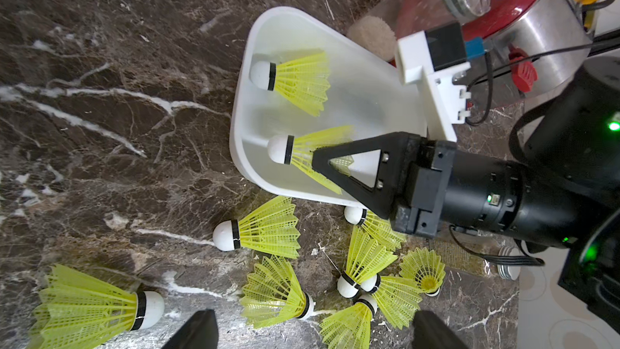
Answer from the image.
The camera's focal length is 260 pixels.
Still short of the loose shuttlecocks after the jaws advance 11 inches straight ahead?
No.
Say the depth of the box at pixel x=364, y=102. Answer in a sentence.
It's about 14.5 inches away.
Is the target, the box, left or right of where the fingers are? Tell me briefly.
Easy: right.
How much lateral travel brings the tool tip in line with the loose shuttlecocks? Tell me briefly.
Roughly 1.8 inches to the left.
